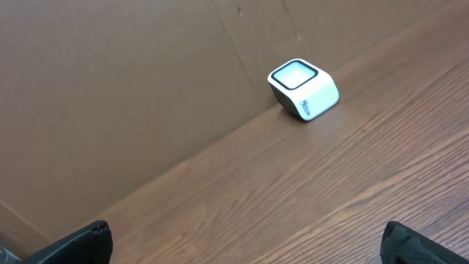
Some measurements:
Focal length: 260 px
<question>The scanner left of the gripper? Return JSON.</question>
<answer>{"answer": false}</answer>
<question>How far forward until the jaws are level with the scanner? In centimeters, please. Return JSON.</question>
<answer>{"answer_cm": 41.0}</answer>
